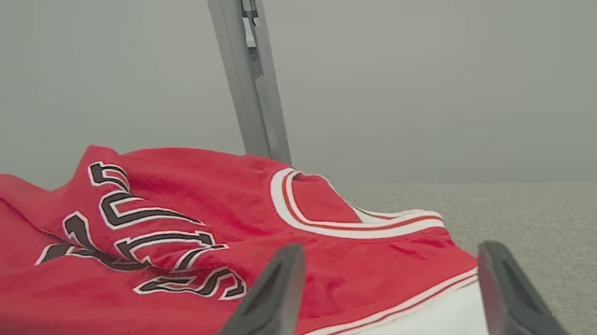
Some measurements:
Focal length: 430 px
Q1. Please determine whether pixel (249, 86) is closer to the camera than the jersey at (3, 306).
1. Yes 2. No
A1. 2

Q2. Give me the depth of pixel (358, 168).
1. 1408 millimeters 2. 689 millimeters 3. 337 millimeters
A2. 2

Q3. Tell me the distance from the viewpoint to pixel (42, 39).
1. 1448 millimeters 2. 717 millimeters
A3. 2

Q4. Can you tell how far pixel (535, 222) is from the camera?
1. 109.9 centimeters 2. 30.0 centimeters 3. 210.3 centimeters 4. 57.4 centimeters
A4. 2

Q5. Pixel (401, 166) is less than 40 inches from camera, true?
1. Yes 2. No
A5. 1

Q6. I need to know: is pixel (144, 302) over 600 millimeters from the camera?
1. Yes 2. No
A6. 2

